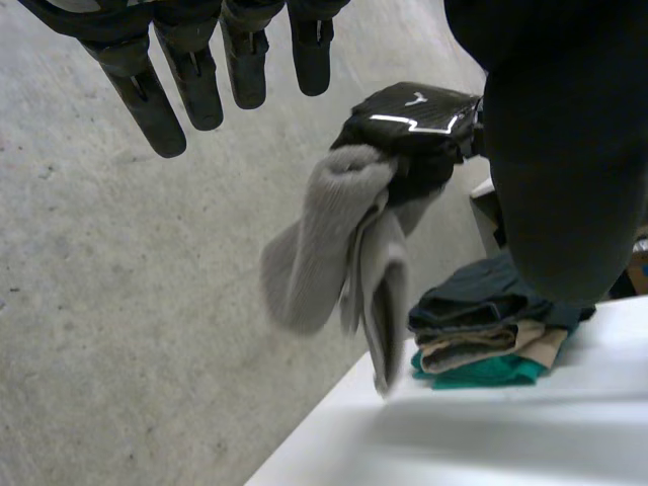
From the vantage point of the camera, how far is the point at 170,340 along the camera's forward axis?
63.1cm

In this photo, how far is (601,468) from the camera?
37.0cm

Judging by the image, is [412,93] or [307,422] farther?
[307,422]

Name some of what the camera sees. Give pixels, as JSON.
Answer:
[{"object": "towel", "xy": [338, 244]}]

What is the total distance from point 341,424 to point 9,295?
1.712 feet

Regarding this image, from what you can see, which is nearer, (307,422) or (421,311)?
(421,311)

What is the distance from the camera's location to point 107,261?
599 millimetres

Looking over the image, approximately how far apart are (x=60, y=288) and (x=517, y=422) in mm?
622

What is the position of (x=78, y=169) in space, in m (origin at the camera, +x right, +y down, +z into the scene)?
(-0.380, -0.119, 0.608)

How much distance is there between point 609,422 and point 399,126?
385 mm

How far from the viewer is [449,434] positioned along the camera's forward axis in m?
0.51

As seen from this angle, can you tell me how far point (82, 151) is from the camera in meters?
0.62

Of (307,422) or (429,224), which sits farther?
(429,224)

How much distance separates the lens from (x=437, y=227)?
140.5 centimetres

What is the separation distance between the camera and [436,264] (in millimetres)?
1321

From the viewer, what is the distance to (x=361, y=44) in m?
1.39

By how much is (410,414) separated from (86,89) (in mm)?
738

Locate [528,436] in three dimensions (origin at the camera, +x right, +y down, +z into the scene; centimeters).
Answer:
(23.0, 21.6, 44.7)
